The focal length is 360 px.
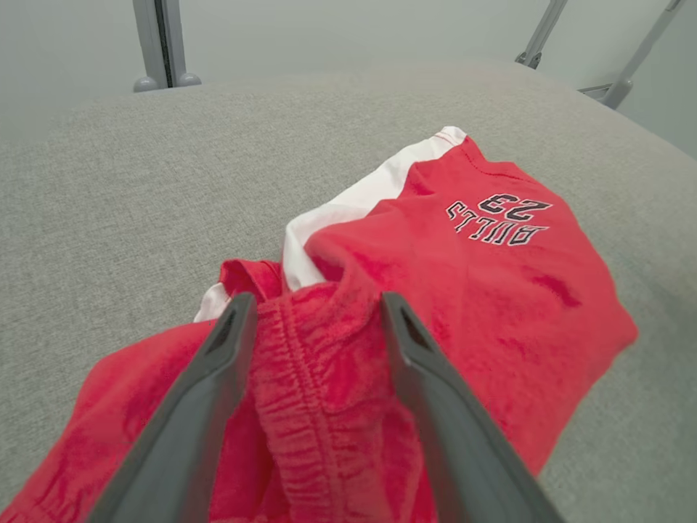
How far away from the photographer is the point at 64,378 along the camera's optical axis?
0.132 meters

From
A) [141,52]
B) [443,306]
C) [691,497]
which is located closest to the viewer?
[443,306]

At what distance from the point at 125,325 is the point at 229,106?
0.727ft

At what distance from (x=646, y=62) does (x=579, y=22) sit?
22.8 centimetres

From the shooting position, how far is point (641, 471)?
16.8 centimetres

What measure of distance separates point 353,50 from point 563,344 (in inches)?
30.81

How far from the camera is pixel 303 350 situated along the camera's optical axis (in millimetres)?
102

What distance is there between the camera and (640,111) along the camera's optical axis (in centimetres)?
103.2

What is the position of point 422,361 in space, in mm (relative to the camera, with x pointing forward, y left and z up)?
(79, -16, -22)

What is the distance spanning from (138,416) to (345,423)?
63 millimetres

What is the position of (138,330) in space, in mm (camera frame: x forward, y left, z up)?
(150, 93, -30)

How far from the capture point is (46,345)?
13.8 centimetres

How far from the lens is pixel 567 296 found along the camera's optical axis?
16.0cm

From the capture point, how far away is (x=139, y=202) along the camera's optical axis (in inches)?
7.88

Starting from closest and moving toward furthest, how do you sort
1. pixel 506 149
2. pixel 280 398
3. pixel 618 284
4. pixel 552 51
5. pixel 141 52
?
pixel 280 398
pixel 618 284
pixel 506 149
pixel 141 52
pixel 552 51

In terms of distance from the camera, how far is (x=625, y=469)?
16.7 cm

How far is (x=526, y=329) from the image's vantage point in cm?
15.0

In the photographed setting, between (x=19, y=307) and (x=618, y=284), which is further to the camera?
(x=618, y=284)

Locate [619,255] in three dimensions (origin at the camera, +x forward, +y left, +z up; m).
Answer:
(0.263, -0.196, 0.004)

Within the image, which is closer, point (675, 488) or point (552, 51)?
point (675, 488)

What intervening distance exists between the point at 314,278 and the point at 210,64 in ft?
2.119

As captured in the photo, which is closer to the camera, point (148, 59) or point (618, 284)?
point (618, 284)

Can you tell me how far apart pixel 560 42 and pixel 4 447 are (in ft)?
4.757
